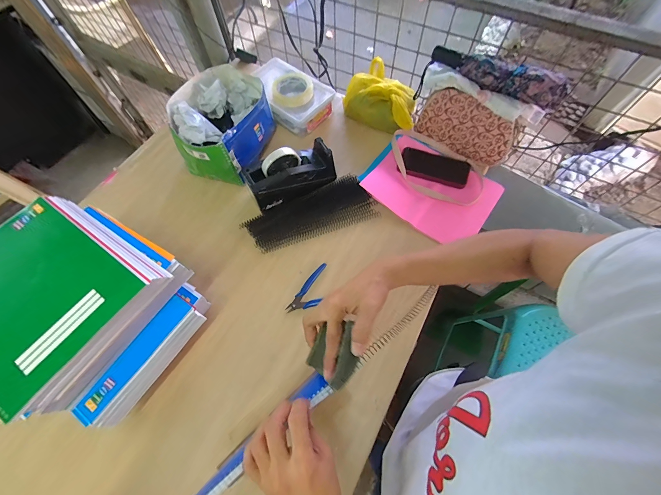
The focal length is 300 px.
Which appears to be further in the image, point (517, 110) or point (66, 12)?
point (66, 12)

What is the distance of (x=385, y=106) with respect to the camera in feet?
2.456

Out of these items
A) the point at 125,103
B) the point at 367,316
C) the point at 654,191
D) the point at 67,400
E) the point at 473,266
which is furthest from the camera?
the point at 125,103

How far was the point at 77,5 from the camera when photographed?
4.235 ft

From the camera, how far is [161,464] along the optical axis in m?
0.521

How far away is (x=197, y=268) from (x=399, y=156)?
21.34 inches

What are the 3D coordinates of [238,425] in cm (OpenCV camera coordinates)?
(-16.1, 31.1, 52.2)

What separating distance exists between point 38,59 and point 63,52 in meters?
0.401

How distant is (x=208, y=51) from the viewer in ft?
3.149

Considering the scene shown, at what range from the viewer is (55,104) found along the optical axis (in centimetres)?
197.0

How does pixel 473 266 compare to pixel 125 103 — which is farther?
pixel 125 103

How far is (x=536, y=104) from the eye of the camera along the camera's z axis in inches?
24.51

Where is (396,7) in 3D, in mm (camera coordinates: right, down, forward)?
(145, -530, 660)

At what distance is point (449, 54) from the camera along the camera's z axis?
0.642 m

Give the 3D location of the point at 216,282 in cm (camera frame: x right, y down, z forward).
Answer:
(-24.3, 7.5, 63.5)

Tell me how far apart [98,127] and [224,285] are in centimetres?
236.5

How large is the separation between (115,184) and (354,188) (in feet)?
2.015

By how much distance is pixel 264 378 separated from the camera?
54.9 centimetres

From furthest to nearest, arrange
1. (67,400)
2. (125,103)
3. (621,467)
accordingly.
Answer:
(125,103)
(67,400)
(621,467)

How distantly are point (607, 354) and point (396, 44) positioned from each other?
77.4 cm

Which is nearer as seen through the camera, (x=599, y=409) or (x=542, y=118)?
(x=599, y=409)

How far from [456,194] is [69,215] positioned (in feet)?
2.443

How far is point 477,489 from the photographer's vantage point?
0.198 m
